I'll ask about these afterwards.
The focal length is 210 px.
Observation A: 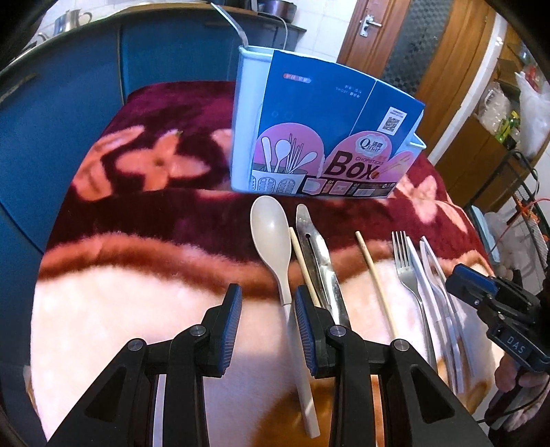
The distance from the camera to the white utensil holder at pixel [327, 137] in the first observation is 13 cm.
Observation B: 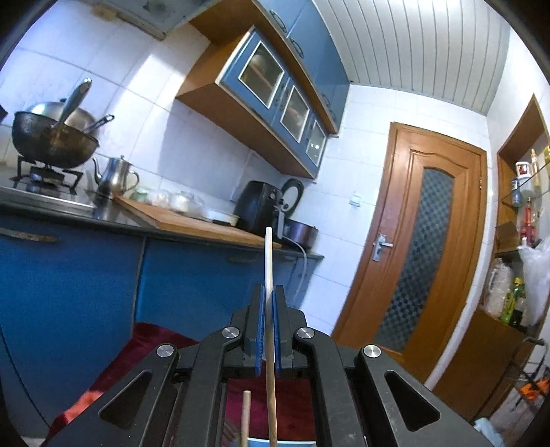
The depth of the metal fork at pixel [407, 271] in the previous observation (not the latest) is 16 cm.
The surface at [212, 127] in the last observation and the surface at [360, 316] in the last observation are 147 cm apart.
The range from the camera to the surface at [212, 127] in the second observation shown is 102 cm.
